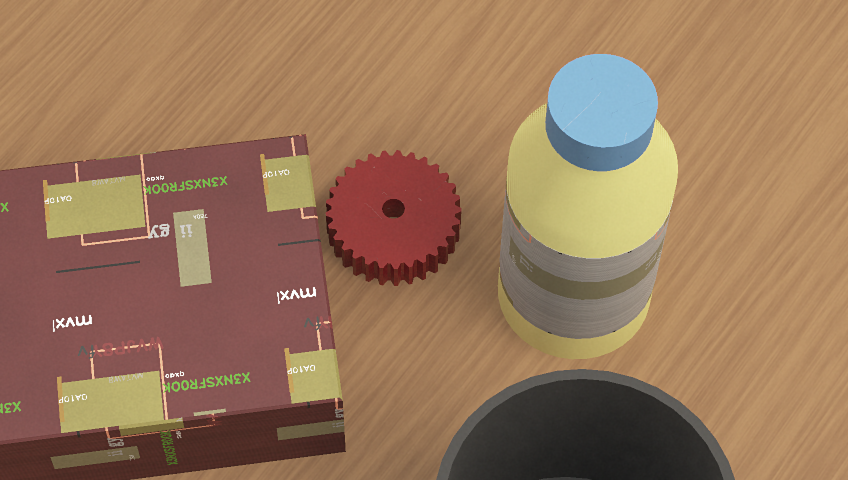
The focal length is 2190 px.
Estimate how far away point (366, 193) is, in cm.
70.2
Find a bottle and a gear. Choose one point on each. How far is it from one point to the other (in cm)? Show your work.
Bottle: pixel (586, 210), depth ≈ 61.3 cm
Gear: pixel (385, 236), depth ≈ 69.5 cm
Difference in the image plane ≈ 5.8 cm
Depth difference = 69.5 − 61.3 = 8.2 cm
Straight-line distance = √(difference in the image plane² + depth difference²) = √(5.8² + 8.2²) = 10.0 cm
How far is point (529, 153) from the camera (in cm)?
61.9
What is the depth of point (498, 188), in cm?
71.7
